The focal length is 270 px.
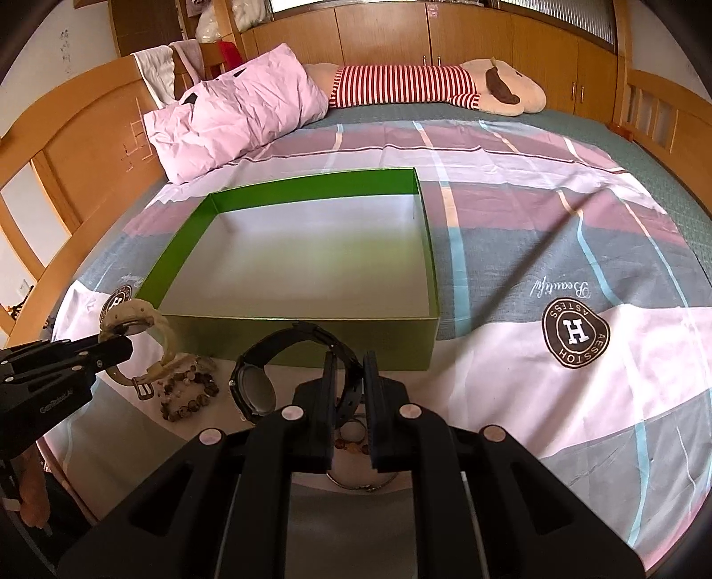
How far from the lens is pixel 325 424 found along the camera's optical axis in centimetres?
7.4

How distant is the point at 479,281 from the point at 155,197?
776mm

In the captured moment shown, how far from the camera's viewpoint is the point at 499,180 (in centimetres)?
38.4

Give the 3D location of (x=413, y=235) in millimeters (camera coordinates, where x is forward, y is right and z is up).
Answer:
(316, 73, 64)

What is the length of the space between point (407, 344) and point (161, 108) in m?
0.925

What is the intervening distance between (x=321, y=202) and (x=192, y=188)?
1.441 feet

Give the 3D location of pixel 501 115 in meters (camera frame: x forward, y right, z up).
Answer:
(0.681, 0.501, 0.586)

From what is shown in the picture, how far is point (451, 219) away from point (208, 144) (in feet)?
2.063

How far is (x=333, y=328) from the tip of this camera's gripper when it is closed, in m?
0.046

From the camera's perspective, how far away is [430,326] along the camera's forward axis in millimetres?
160

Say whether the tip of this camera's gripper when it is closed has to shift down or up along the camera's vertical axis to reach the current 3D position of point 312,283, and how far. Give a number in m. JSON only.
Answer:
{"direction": "up", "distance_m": 0.043}

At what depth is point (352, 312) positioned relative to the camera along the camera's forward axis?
0.257m

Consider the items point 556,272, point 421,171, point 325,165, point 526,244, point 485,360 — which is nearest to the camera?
point 485,360

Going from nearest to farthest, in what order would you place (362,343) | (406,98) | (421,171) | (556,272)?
(362,343) → (556,272) → (421,171) → (406,98)

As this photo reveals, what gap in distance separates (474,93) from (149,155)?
1.074 m

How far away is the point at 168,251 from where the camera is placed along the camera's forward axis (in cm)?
26.0

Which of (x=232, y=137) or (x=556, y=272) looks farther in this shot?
(x=232, y=137)

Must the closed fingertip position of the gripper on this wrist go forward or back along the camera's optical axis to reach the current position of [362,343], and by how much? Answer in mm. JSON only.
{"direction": "forward", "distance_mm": 52}

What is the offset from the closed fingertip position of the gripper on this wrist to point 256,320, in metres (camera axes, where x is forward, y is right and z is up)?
(0.044, -0.064, 0.016)

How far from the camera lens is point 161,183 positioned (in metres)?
0.641

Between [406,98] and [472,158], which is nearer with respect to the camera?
[472,158]

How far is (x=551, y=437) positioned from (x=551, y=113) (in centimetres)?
127.2

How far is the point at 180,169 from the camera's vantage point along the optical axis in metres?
0.556

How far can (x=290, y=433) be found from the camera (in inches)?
2.68

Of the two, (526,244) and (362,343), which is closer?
(362,343)

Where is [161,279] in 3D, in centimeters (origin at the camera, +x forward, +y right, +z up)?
(25.1, -21.1, 1.2)

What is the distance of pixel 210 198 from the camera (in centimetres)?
33.1
